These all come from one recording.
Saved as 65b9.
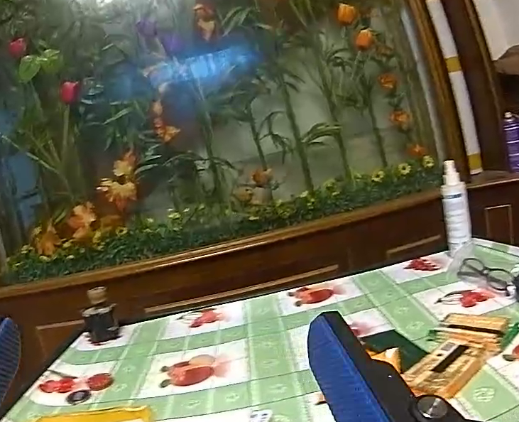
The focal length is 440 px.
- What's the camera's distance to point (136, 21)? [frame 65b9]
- Its depth is about 4.6 ft.
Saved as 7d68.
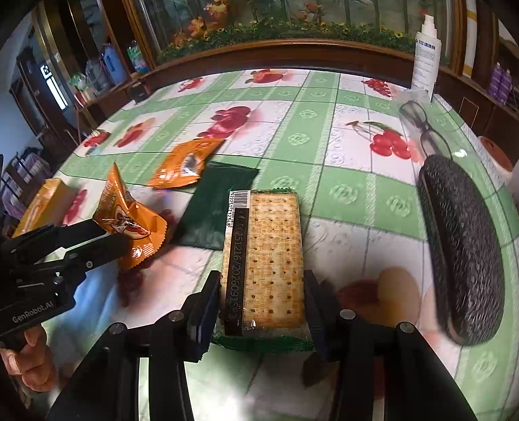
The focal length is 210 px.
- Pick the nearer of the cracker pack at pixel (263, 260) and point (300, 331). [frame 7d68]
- Point (300, 331) is in front.
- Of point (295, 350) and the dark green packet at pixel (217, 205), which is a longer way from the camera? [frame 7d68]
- The dark green packet at pixel (217, 205) is the more distant one.
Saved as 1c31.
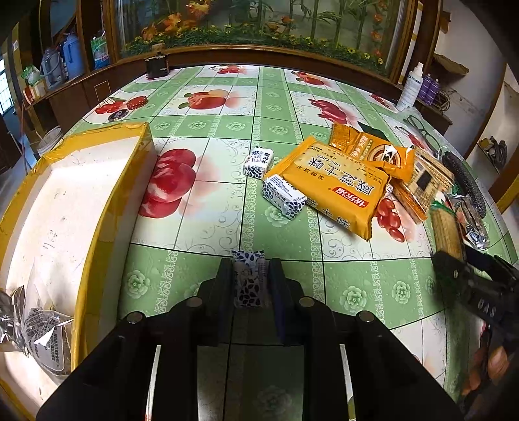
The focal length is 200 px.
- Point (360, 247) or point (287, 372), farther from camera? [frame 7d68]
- Point (360, 247) is more distant.
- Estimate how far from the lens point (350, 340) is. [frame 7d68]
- 0.2 ft from the camera.
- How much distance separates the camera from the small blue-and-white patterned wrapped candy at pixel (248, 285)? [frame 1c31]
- Around 0.4 ft.
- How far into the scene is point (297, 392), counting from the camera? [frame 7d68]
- Maybe 0.3 ft.
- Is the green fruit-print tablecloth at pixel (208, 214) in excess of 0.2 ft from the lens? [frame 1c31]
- Yes.
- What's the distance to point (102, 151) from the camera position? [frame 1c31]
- Roughly 0.5 ft.
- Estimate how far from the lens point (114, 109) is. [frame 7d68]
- It's about 3.9 ft away.
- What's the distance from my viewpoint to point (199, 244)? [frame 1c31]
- About 0.5 ft.
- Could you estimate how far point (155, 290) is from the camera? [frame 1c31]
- 0.4 ft.
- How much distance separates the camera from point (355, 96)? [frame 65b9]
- Somewhere near 5.1 ft.
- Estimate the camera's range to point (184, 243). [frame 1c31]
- 0.5 ft from the camera.
